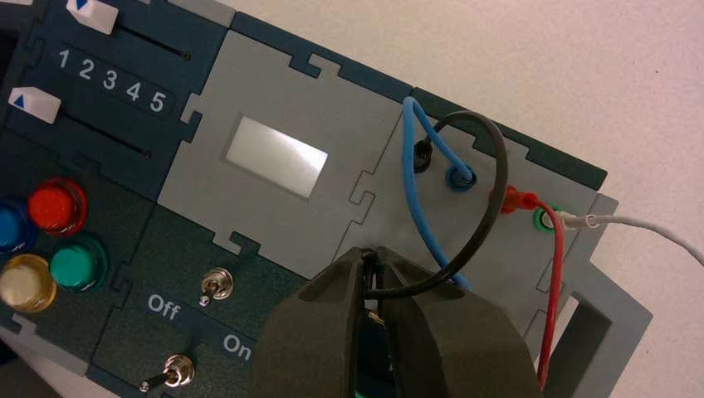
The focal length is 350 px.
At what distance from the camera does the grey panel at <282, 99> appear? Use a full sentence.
The z-distance from the camera to the grey panel at <282, 99> is 179 mm.

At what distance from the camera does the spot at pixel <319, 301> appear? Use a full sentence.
The z-distance from the camera to the spot at pixel <319, 301> is 87 mm.

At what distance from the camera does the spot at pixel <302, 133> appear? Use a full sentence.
The z-distance from the camera to the spot at pixel <302, 133> is 179 mm.

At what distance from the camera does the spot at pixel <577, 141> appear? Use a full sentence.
The z-distance from the camera to the spot at pixel <577, 141> is 246 mm.

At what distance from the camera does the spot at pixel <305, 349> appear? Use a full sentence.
The z-distance from the camera to the spot at pixel <305, 349> is 69 mm.

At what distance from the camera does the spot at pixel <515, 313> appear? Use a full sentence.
The z-distance from the camera to the spot at pixel <515, 313> is 170 mm.

